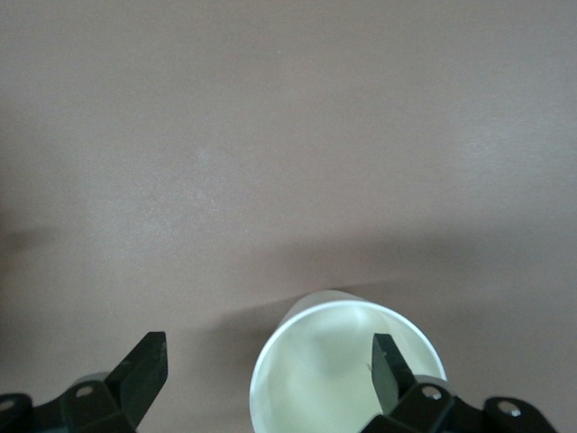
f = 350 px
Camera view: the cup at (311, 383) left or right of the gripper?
With the gripper as reference, the cup at (311, 383) sits to the right.
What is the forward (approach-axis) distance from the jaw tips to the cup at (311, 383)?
In the gripper's forward direction, the gap from the tips to the cup at (311, 383) measures 1.5 inches.
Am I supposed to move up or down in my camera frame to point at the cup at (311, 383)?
In this camera frame, the fingers aim at the cup at (311, 383) once they move down.
